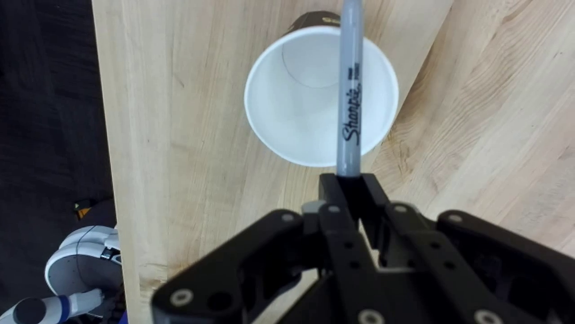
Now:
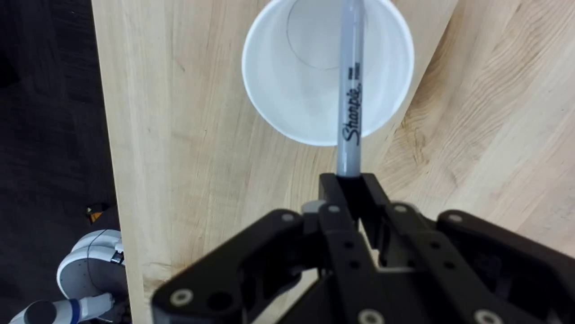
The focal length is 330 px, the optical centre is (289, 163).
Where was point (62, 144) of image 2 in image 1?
[48, 140]
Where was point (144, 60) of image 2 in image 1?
[145, 76]
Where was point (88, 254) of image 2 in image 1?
[77, 251]
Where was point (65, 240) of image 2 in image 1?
[52, 236]
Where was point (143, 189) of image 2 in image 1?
[141, 195]
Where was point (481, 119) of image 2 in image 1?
[460, 133]
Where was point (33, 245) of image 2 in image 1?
[19, 242]
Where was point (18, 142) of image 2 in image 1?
[2, 138]
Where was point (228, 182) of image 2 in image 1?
[224, 189]
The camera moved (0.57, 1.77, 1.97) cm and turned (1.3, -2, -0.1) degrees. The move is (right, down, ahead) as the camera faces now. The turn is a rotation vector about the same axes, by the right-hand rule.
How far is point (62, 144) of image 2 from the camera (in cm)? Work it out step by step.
Match in image 1: (48, 140)
Lens distortion: small
With the camera's turn undone = (48, 140) rotated by (-1.3, 2, 0.1) degrees = (66, 148)
Shift in x = 66 - 62 = 4 px, too small to triangulate
Depth ≈ 156.3 cm
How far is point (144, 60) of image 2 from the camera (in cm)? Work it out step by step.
Match in image 1: (145, 76)
Lens distortion: small
With the camera's turn undone = (145, 76) rotated by (-1.3, 2, 0.1) degrees = (159, 85)
Shift in y = 85 - 60 = 25 px
Pixels from centre = 85 - 163 = -78 px
Depth = (focal length · move down - pixels from centre · move ahead) / shift = (330 · 1.77 - (-78) · 1.97) / 25 = (584.1 - (-153.66)) / 25 = 737.76 / 25 = 29.5 cm
